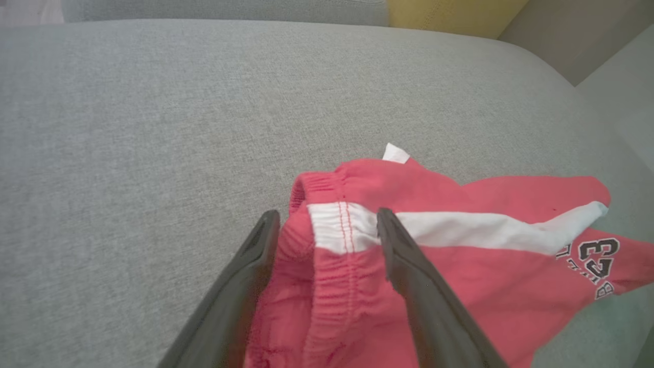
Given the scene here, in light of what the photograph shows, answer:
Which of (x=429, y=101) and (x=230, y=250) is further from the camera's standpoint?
(x=429, y=101)

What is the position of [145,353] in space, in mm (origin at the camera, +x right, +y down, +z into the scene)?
(-80, 70, 105)

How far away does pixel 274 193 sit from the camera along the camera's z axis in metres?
0.16

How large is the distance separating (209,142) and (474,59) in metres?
0.39

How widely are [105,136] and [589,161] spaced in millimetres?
507

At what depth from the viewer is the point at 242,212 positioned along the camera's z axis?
14.6 centimetres

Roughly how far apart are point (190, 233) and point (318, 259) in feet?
0.26

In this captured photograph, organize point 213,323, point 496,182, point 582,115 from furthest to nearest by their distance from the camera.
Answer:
point 582,115 → point 496,182 → point 213,323

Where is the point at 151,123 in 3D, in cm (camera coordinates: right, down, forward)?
(-11.4, -4.6, 15.9)

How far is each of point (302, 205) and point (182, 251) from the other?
0.07m

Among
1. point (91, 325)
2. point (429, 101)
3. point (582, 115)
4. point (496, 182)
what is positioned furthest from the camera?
point (582, 115)

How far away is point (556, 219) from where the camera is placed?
18.0 cm

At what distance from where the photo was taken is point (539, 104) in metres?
0.34

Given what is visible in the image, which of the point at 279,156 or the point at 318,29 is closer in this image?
the point at 279,156

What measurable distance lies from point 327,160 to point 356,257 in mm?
96

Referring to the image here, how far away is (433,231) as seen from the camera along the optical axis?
117 millimetres

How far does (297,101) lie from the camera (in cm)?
20.4

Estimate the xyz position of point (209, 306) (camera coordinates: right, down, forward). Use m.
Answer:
(-0.031, 0.029, 0.064)

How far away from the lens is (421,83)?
0.884ft

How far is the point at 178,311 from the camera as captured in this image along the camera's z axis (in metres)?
0.12

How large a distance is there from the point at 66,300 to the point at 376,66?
298 millimetres

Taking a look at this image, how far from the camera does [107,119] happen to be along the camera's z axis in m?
0.15

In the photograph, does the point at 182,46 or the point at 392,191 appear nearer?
the point at 392,191
